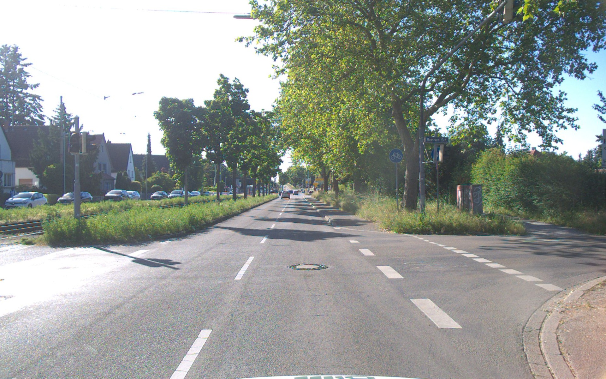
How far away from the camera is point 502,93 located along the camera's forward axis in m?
22.1

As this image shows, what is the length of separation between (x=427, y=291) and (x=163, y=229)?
414 inches

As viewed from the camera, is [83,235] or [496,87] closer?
[83,235]

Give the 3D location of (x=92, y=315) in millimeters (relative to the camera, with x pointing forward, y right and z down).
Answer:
(6032, -2552, 1461)

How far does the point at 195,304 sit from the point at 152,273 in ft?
8.84

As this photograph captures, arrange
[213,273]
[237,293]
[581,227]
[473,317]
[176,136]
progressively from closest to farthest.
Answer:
[473,317] < [237,293] < [213,273] < [581,227] < [176,136]

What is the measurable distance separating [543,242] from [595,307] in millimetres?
7400

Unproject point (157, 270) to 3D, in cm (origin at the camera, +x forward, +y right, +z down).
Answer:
(946, -279, 148)

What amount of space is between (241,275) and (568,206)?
14896 millimetres

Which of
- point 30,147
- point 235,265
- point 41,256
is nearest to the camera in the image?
point 235,265

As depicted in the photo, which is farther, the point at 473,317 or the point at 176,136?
the point at 176,136

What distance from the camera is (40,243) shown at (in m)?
13.6

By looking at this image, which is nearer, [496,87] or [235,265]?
[235,265]

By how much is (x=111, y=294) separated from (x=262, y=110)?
1522 inches

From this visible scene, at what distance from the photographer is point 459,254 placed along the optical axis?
11350mm

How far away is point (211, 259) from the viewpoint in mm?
10796

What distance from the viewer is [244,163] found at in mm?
53750

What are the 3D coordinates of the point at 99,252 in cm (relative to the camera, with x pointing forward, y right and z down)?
(1215, -497, 149)

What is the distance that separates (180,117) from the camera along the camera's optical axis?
22.7m

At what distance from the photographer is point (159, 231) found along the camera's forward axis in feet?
51.8

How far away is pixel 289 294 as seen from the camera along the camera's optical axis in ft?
23.7

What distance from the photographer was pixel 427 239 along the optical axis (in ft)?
48.8

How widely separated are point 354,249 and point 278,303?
6.41 m
